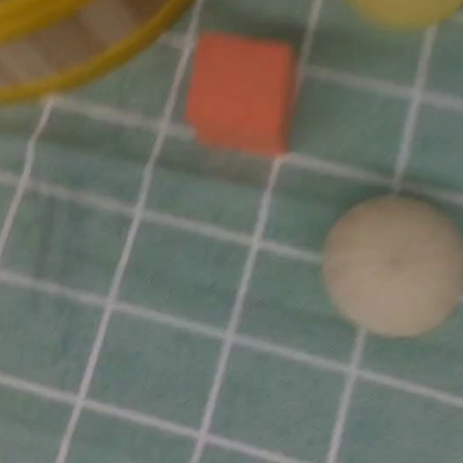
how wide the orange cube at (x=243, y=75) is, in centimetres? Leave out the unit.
3.8
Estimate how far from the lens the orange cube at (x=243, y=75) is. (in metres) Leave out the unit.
0.290
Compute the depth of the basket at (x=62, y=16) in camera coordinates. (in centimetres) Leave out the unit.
27.5
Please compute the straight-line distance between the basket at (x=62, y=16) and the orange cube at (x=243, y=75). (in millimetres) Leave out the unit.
66
